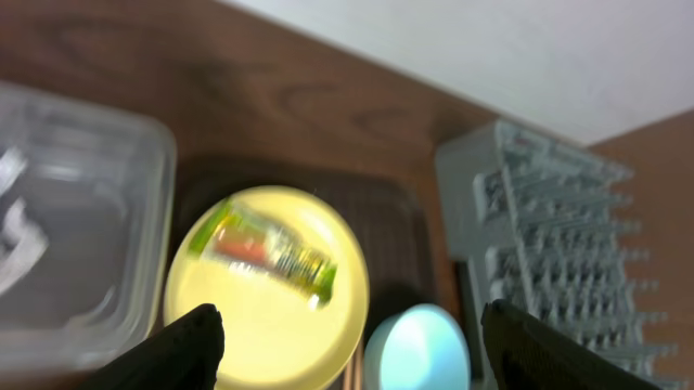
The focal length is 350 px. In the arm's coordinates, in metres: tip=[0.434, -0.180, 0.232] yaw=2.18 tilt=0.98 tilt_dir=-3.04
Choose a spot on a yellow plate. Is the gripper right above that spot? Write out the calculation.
Yellow plate: at (290, 342)
Where the gripper would land: (172, 322)
Offset right in the picture ≈ 0.101 m
Offset up in the picture ≈ -0.016 m
Picture right, in the arm's axes = (cos(yaw), sin(yaw)) = (cos(2.18), sin(2.18)) = (-0.572, 0.820)
Picture up, in the arm's axes = (-sin(yaw), cos(yaw)) = (-0.820, -0.572)
Move = offset right × picture right + offset up × picture up = 0.101 × (-0.572, 0.820) + (-0.016) × (-0.820, -0.572) = (-0.045, 0.092) m
New position = tip + move = (0.434, -0.180) + (-0.045, 0.092) = (0.389, -0.088) m
Length of the move = √((-0.045)² + 0.092²) = 0.102 m
Lined up (within 0.02 m)? 0.102 ≥ 0.02, so no
